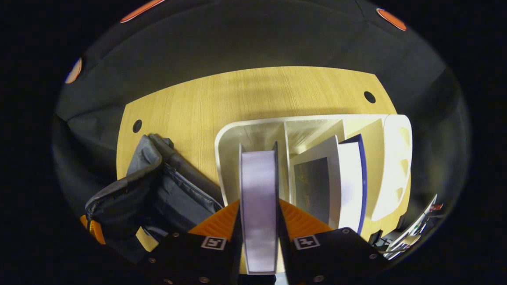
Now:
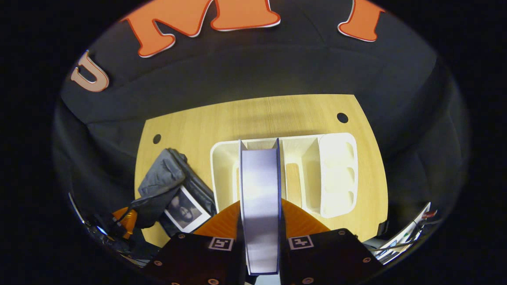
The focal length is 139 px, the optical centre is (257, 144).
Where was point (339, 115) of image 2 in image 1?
[366, 93]
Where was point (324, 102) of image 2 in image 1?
[349, 78]
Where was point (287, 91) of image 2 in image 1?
[308, 60]
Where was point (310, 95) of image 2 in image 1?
[332, 69]
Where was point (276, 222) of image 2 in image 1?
on the gripper
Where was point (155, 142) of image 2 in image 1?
[135, 130]
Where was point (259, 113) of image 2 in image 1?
[274, 85]
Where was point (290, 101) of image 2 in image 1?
[310, 73]
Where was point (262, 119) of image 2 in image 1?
[278, 93]
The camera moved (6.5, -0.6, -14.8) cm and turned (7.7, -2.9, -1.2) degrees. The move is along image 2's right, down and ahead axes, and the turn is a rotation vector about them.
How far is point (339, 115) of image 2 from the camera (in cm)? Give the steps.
Match in image 1: (366, 93)
Lens distortion: too large to triangulate
Depth: about 51.7 cm
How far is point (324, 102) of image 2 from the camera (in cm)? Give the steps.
Match in image 1: (349, 78)
Lens distortion: too large to triangulate
Depth: about 54.8 cm
